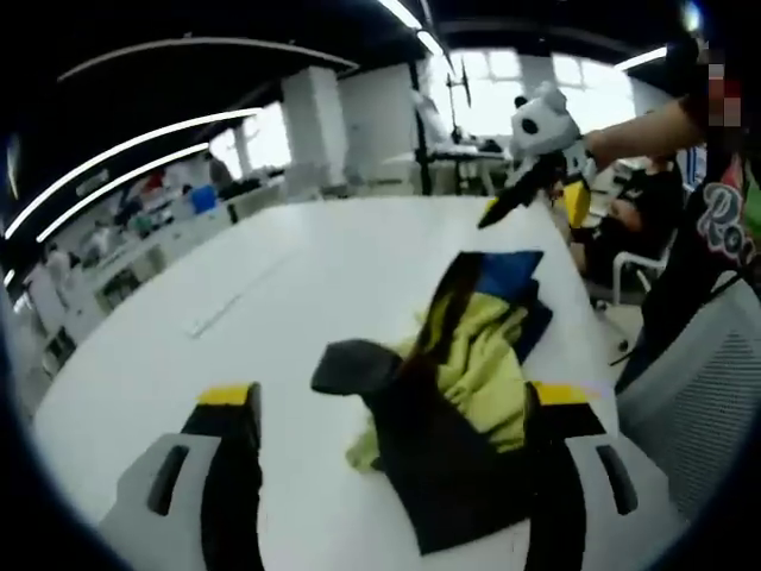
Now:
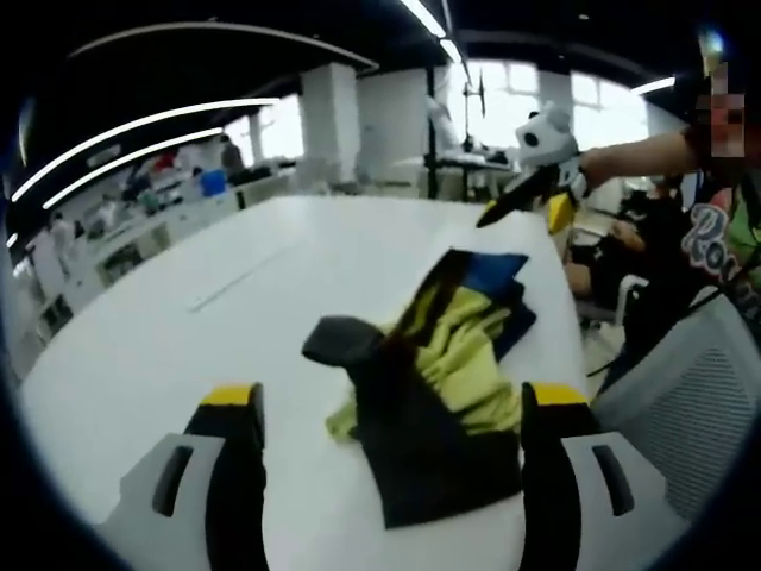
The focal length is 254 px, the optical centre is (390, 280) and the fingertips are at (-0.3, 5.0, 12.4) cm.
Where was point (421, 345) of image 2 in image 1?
[440, 363]
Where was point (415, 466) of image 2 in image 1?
[447, 493]
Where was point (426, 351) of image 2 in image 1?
[446, 369]
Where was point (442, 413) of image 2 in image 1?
[471, 435]
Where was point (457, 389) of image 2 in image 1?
[484, 408]
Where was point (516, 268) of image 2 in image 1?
[532, 265]
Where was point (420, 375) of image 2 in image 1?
[443, 397]
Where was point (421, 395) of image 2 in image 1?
[446, 418]
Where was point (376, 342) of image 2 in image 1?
[394, 368]
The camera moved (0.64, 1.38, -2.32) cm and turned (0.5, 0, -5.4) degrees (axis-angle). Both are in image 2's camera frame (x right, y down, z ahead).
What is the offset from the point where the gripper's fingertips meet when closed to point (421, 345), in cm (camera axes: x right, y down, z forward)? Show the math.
In image 1: (440, 363)
Lens distortion: too large to triangulate
Depth by eye ≈ 22.1 cm
Right of the camera ≈ 2.8 cm
Down from the camera ≈ 5.9 cm
Offset = (right, down, depth) − fingertips = (2.8, 5.9, 22.1) − (-0.3, 5.0, 12.4) = (3.1, 0.9, 9.7) cm
Would closing now pinch that exact spot? no
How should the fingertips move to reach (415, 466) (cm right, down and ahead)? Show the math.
In image 1: (447, 493)
Lens distortion: too large to triangulate
Depth by eye ≈ 14.3 cm
Right of the camera ≈ 1.8 cm
Down from the camera ≈ 13.2 cm
Offset = (right, down, depth) − fingertips = (1.8, 13.2, 14.3) − (-0.3, 5.0, 12.4) = (2.1, 8.2, 1.9) cm
Would closing now pinch that exact spot? no
